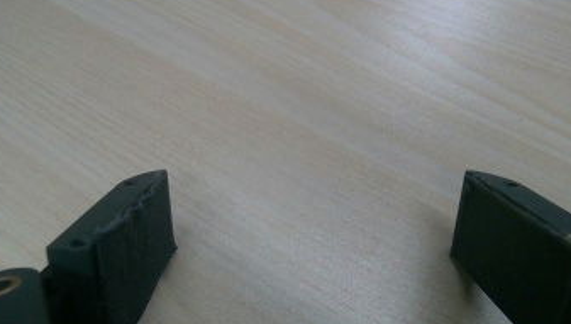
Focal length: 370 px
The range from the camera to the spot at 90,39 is 14.3 cm.
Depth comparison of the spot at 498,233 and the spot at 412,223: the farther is the spot at 412,223.
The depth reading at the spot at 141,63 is 13.7 cm.
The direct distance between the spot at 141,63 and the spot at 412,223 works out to 11.0 cm.
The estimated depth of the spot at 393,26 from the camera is 14.8 cm.
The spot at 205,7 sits 15.2 cm from the camera.
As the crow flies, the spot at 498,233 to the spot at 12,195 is 13.2 cm.
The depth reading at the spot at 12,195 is 11.1 cm.
